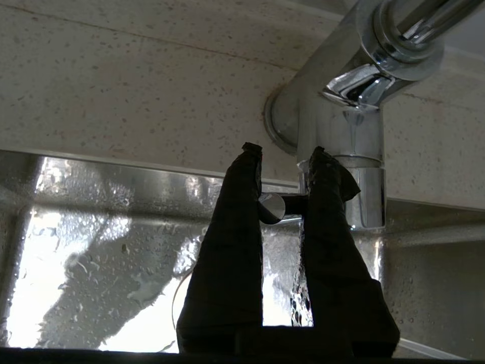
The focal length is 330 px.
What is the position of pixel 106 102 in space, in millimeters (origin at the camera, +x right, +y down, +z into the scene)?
(-82, -48, 199)

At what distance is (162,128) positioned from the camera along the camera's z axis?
206 millimetres

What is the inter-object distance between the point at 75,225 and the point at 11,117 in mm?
209

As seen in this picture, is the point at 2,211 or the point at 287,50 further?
the point at 2,211

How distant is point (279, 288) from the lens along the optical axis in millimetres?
421

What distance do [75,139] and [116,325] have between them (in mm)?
257

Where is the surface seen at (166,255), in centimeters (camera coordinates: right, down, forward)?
(-8.8, 8.7, 38.8)

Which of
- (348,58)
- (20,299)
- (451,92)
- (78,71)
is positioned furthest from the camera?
(20,299)

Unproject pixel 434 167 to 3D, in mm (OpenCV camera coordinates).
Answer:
(149, -11, 254)

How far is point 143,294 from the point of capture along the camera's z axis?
1.235 ft

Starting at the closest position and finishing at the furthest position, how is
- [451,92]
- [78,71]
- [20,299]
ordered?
[78,71], [451,92], [20,299]

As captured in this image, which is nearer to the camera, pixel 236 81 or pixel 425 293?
pixel 236 81

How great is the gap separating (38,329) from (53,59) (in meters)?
0.291

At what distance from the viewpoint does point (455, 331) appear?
0.361m

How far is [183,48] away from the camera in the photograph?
0.213 metres

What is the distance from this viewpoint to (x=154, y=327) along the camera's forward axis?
375 mm

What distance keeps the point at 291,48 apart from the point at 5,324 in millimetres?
378

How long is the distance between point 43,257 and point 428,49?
0.387m

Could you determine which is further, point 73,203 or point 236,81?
point 73,203

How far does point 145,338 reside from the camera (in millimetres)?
371

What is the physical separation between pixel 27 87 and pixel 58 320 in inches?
10.63

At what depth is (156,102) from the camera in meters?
0.206

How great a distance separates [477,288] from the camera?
34.2 cm
